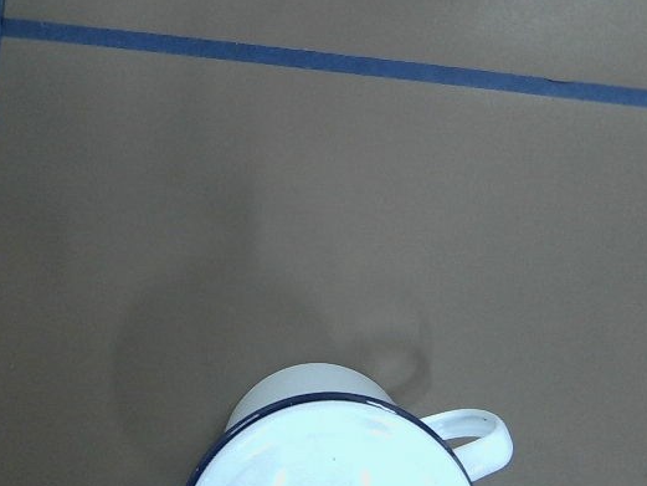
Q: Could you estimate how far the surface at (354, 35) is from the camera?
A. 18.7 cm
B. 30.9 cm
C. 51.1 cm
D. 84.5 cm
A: B
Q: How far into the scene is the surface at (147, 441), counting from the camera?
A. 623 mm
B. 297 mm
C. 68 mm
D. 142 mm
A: B
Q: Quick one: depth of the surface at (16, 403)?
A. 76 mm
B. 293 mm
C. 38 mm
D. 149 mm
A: B
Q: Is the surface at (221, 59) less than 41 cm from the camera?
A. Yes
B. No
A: A
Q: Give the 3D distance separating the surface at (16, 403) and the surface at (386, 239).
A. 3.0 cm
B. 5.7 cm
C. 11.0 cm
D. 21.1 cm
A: D
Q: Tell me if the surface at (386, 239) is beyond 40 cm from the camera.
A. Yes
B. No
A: B
